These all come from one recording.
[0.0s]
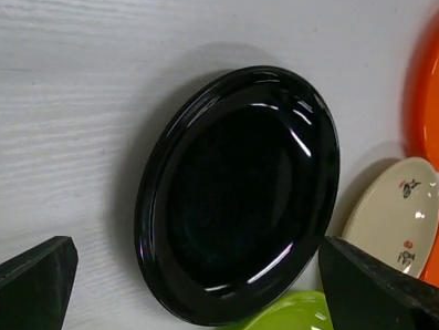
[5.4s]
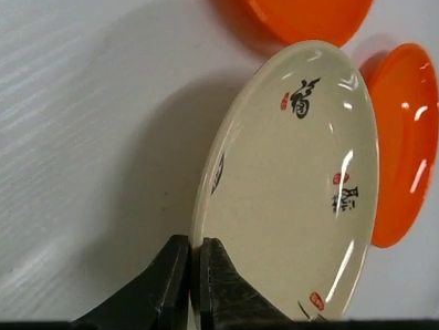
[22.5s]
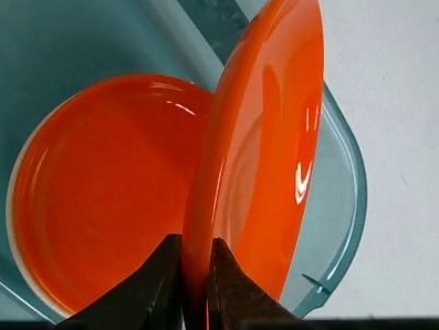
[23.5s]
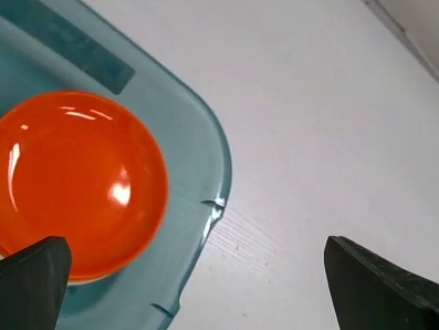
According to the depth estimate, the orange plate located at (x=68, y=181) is 35.1 cm from the camera.
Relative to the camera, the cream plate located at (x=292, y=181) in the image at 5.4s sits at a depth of 20.8 cm.
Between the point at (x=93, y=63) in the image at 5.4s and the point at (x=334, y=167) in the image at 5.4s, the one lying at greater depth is the point at (x=334, y=167) in the image at 5.4s.
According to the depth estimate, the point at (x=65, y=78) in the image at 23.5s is 39.5 cm from the camera.
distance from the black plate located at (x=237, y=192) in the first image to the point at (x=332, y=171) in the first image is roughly 7.3 cm
